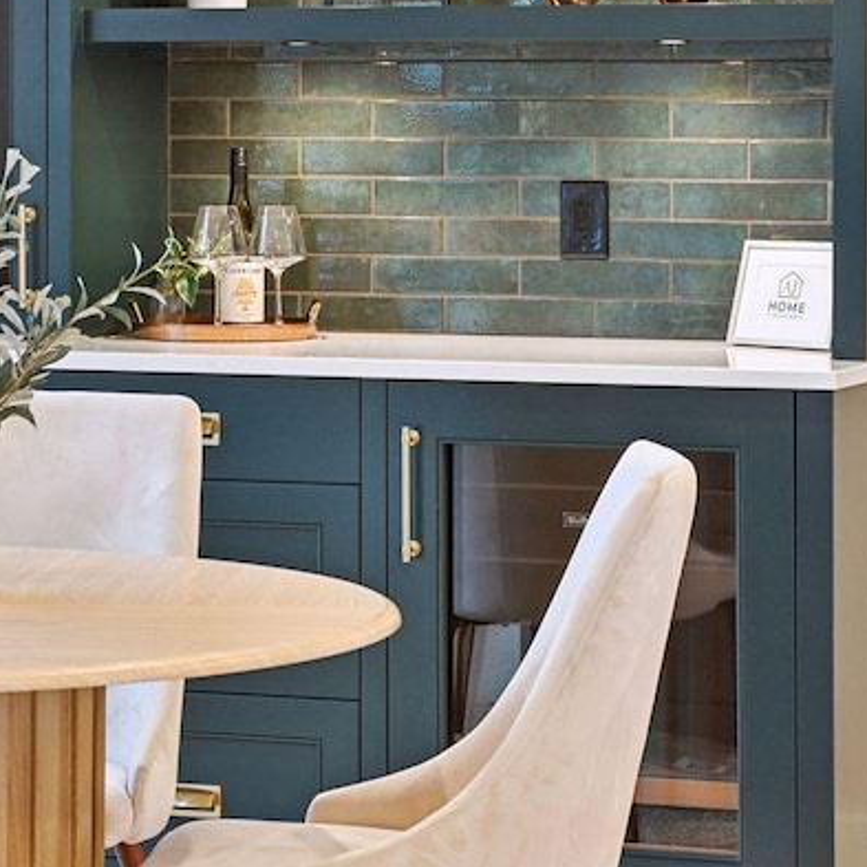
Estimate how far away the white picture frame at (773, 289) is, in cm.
421.5
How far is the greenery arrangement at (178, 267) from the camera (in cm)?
446.9
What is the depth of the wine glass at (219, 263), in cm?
457.0
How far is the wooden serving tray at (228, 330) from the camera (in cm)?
439.8
